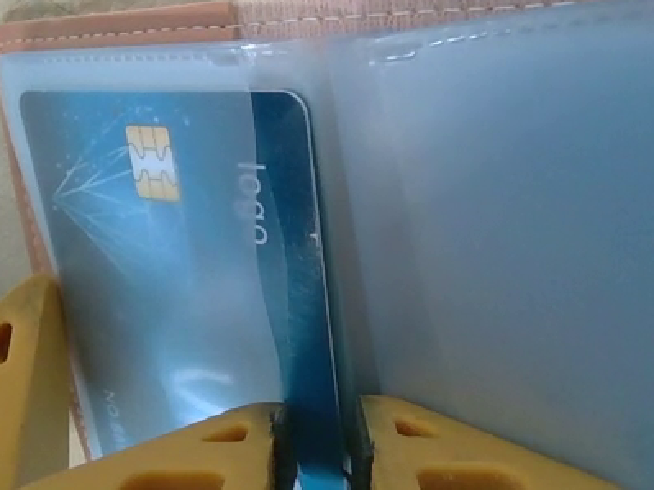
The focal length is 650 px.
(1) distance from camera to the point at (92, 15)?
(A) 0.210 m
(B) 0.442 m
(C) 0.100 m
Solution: C
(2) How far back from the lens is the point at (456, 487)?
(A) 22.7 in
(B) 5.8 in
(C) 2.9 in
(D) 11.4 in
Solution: C
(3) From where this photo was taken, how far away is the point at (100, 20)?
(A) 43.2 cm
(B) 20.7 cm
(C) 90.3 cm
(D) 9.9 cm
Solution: D
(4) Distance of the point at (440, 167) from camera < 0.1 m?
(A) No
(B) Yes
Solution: B
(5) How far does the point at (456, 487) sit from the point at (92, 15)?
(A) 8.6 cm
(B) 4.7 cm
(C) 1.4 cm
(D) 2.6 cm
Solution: A
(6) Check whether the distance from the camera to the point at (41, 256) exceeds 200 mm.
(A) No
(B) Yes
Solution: A
